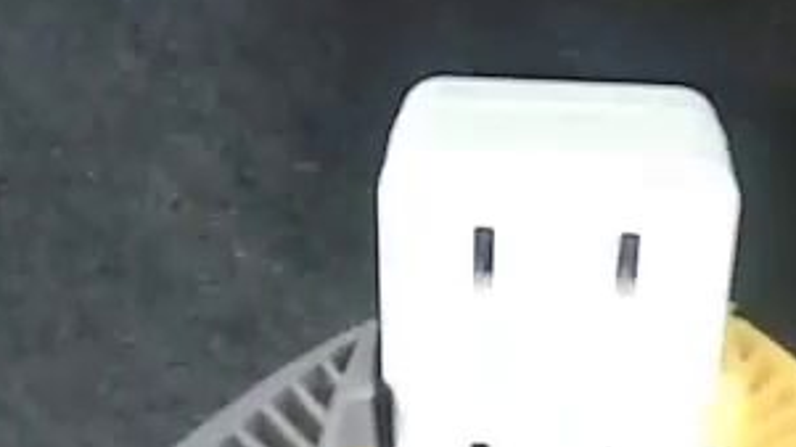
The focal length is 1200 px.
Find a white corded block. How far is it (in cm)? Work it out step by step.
Position in the image: (559, 218)
Edge pixels: (381, 345), (717, 357)
Apparent span = sqrt((717 - 381)^2 + (357 - 345)^2) = 336 px
True span: about 2.8 cm
Depth = focal length * true span / apparent span = 1200 * 2.8 / 336 = 10.0 cm
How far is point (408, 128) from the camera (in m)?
0.099
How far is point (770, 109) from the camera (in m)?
0.119
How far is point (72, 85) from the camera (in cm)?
12.2
